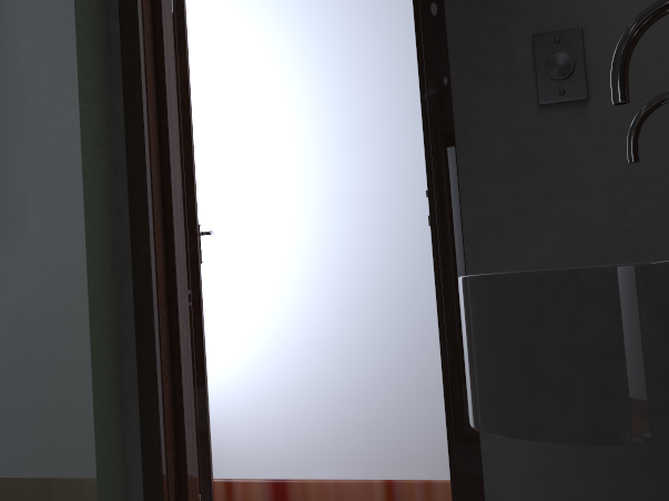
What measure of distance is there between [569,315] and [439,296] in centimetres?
143

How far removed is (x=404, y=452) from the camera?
393 centimetres

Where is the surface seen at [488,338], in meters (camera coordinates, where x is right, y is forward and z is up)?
(0.16, 1.03, -0.09)

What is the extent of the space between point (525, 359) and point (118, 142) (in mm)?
1798

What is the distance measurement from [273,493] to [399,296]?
0.97 m

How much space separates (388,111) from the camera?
398 cm

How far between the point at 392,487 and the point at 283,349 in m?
0.70

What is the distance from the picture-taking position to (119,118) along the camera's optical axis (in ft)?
8.41

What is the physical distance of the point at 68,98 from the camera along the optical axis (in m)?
2.38

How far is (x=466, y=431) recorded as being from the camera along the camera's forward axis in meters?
2.27

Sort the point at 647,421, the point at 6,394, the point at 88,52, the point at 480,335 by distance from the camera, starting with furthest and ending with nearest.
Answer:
the point at 88,52 > the point at 6,394 > the point at 480,335 > the point at 647,421

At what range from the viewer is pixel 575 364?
94 cm

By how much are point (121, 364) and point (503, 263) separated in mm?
1008

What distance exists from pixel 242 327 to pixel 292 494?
71cm

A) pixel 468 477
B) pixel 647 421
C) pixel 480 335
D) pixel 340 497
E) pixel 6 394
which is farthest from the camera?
pixel 340 497

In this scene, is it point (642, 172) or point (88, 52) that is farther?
point (88, 52)

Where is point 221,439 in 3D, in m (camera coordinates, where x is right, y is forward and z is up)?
(-0.48, 4.17, -0.80)

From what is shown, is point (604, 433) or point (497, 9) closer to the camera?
point (604, 433)

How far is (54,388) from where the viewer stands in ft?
7.36

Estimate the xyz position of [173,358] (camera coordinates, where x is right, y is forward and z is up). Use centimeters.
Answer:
(-42, 258, -28)

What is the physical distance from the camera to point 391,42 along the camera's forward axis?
3983 mm

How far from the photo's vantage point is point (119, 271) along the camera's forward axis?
2555 mm
